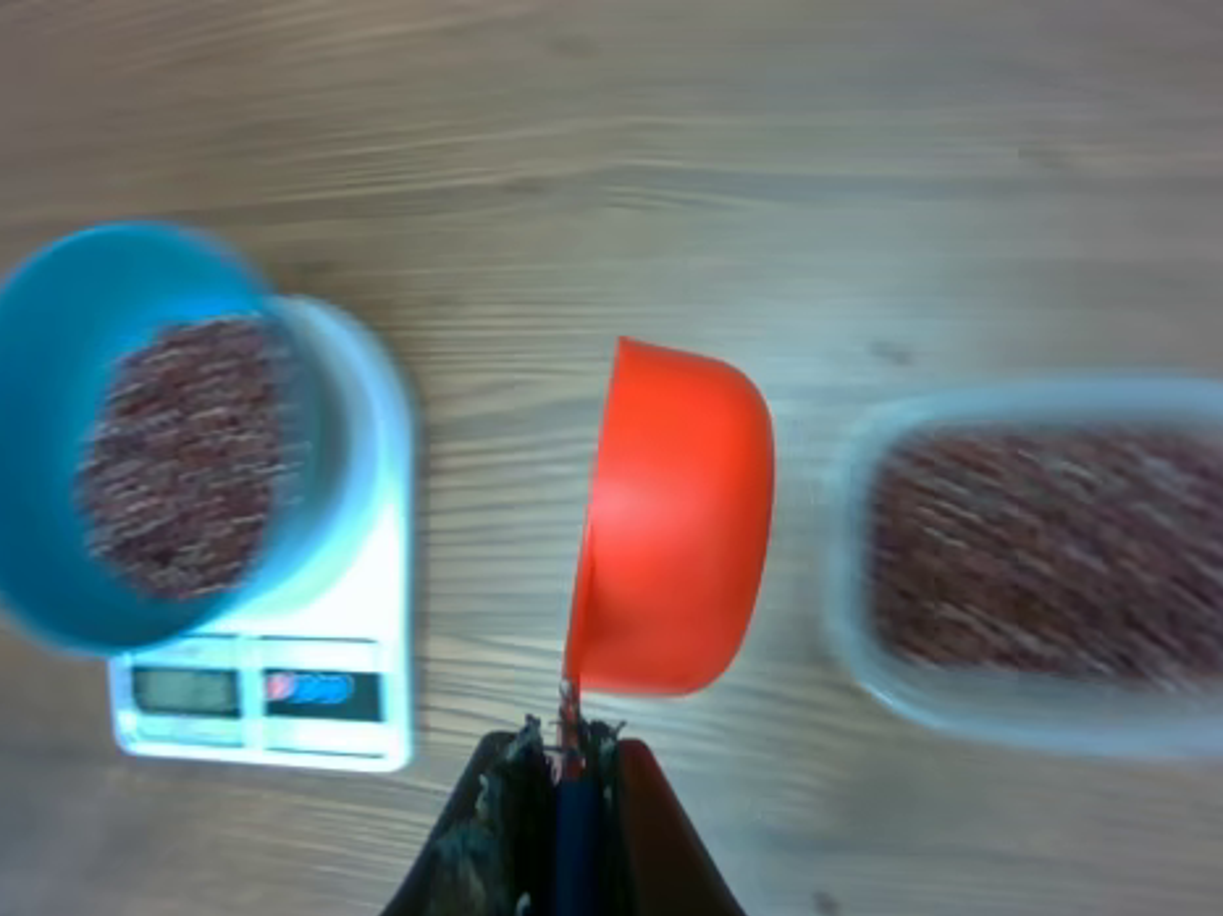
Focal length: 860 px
Need the orange scoop's length. No need to be exact. Reply in plain English.
From one end to the other, the orange scoop is roughly 53 millimetres.
How far do you reckon the orange scoop seen at (683, 468) is from the white scale seen at (279, 686)? No need to be exact. Reply in plain English.
The actual distance between the orange scoop seen at (683, 468) and the white scale seen at (279, 686) is close to 331 millimetres.
How far does the camera sit from the white scale? No need to be exact. Reply in plain English.
The camera depth at the white scale is 397 millimetres.
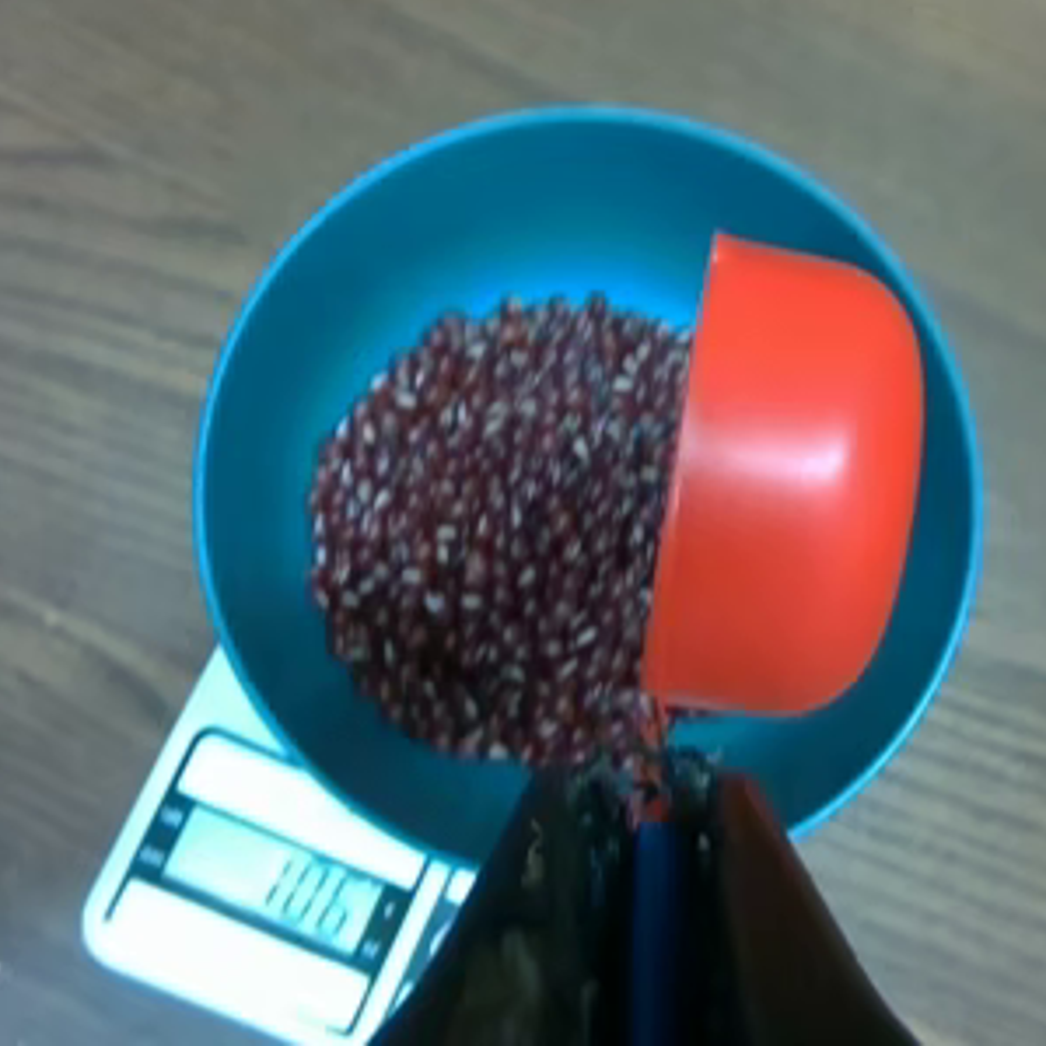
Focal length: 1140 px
How far do you reckon the scale seen at (274, 911) is from the orange scoop seen at (802, 404)? No need to be exact. Reply in plain English.
The actual distance between the scale seen at (274, 911) and the orange scoop seen at (802, 404) is close to 232 millimetres.
How far does the camera sit from the scale? No need to be exact. Reply in plain English.
The camera depth at the scale is 285 millimetres.
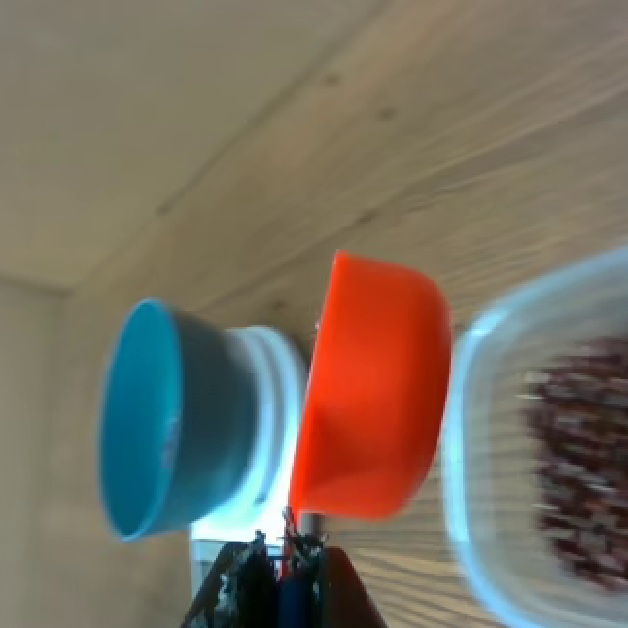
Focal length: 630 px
How far do you reckon the blue bowl seen at (195, 440) is from the orange scoop seen at (376, 391)? No need to be exact. Reply in plain English.
The actual distance between the blue bowl seen at (195, 440) and the orange scoop seen at (376, 391) is close to 270 millimetres.
How far does the camera sit from the orange scoop? No need to be exact. Reply in plain English.
The camera depth at the orange scoop is 128 millimetres.
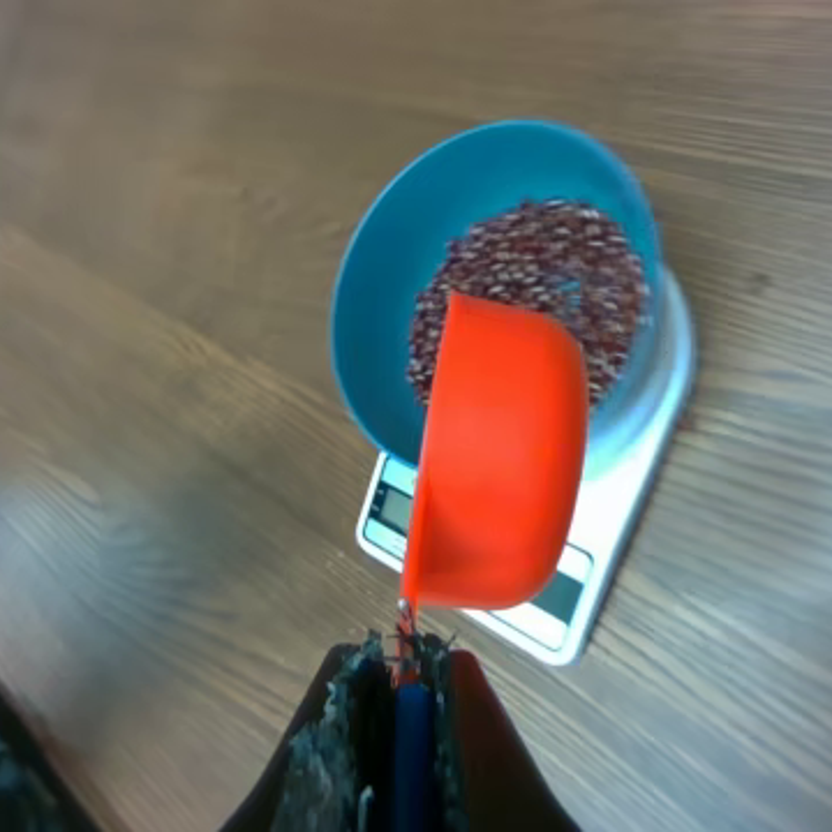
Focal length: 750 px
How far do you reckon the orange scoop seen at (507, 412) is from the white scale seen at (541, 625)? No need to be exact. Reply in plain English.
The actual distance between the orange scoop seen at (507, 412) and the white scale seen at (541, 625) is close to 284 millimetres.
How far does the camera sit from the orange scoop? No need to be exact. Reply in plain English.
The camera depth at the orange scoop is 126 millimetres.
